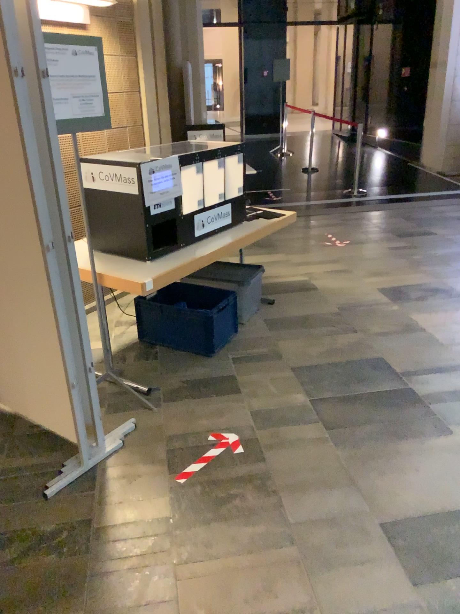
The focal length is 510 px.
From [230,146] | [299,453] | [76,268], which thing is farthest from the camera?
[230,146]

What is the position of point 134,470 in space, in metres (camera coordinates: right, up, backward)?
(-0.43, -0.76, -2.29)

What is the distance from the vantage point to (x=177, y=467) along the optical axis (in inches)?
90.3

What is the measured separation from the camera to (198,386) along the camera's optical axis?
9.63 ft

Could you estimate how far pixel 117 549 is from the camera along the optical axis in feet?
6.19

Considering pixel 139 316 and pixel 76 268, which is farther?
pixel 139 316

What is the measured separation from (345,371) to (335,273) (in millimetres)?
1730

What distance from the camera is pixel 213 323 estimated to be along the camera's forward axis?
127 inches

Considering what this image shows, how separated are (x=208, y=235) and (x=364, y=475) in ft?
5.44

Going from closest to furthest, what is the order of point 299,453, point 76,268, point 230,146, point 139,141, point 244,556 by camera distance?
point 244,556 < point 299,453 < point 76,268 < point 230,146 < point 139,141

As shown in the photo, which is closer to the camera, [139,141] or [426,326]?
[426,326]

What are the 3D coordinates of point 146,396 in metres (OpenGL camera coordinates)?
(-0.46, -0.53, -2.83)

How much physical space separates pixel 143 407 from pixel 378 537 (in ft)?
4.47

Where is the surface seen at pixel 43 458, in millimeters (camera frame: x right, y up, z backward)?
(-870, -738, -2377)

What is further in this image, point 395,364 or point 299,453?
point 395,364

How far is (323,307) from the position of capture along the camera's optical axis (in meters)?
3.91

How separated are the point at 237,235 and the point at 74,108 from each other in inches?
50.8

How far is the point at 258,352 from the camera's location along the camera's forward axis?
3291mm

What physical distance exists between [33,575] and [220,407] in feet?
3.93

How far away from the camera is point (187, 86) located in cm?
488

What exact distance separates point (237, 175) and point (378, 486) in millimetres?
2074

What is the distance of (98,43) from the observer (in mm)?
2303

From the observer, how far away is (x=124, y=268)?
2.62m
